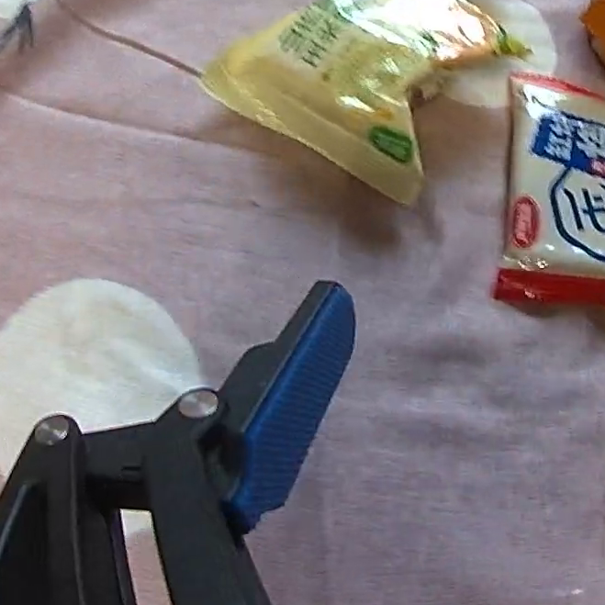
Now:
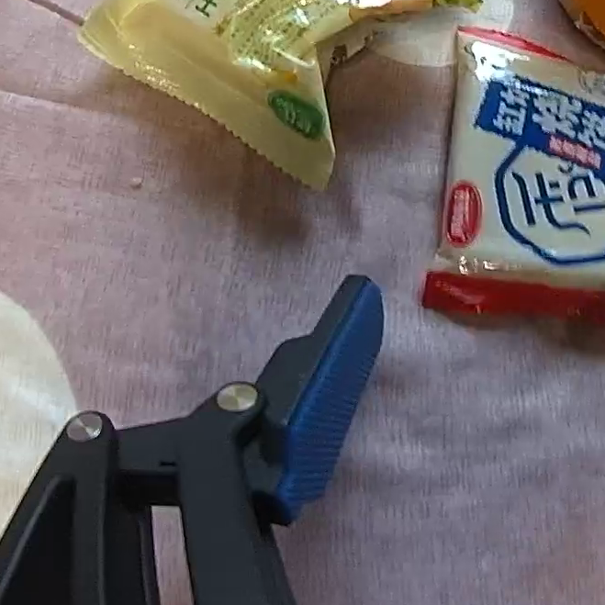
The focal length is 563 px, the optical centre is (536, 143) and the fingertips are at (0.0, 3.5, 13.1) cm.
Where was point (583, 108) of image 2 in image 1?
out of view
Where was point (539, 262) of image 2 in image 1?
[588, 259]
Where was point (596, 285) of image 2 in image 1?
out of view
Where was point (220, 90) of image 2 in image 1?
[324, 127]
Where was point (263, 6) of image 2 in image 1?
[361, 58]
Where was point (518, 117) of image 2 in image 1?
[565, 145]
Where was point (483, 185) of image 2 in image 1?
[540, 199]
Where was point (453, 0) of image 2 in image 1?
[508, 50]
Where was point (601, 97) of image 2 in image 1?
out of view
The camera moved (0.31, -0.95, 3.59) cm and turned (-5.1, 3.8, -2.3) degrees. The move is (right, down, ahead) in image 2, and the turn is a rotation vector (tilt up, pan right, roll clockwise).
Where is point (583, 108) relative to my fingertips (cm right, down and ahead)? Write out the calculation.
In image 1: out of view, so can't triangulate
Estimated depth ≈ 17.5 cm
Right of the camera = (x − centre x) × depth ÷ focal length = (583 − 536) × 17.5 ÷ 563 = 1.5 cm
Down from the camera = (y − centre y) × depth ÷ focal length = (108 − 143) × 17.5 ÷ 563 = -1.1 cm
From the fingertips = (right, down, depth) − fingertips = (1.5, -1.1, 17.5) − (0.0, 3.5, 13.1) = (1.5, -4.6, 4.4) cm
Is that point where the fingertips would close? no
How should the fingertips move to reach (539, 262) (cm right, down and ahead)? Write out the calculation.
In image 1: (588, 259)
Lens distortion: small
With the camera's turn undone = (588, 259) rotated by (5.1, -3.8, 2.3) degrees = (546, 208)
Disparity in y = 208 − 262 = -54 px
Pixels from centre = 208 − 143 = 65 px
Depth = (focal length × move down − pixels from centre × move ahead) ÷ disparity = (563 × (-0.95) − 65 × 3.59) ÷ (-54) = (-534.85 − 233.35) ÷ (-54) = -768.2 ÷ (-54) = 14.2 cm
Right of the camera = (x − centre x) × depth ÷ focal length = (539 − 536) × 14.2 ÷ 563 = 0.1 cm
Down from the camera = (y − centre y) × depth ÷ focal length = (262 − 143) × 14.2 ÷ 563 = 3.0 cm
From the fingertips = (right, down, depth) − fingertips = (0.1, 3.0, 14.2) − (0.0, 3.5, 13.1) = (0.1, -0.5, 1.1) cm
Is that point where the fingertips would close? maybe
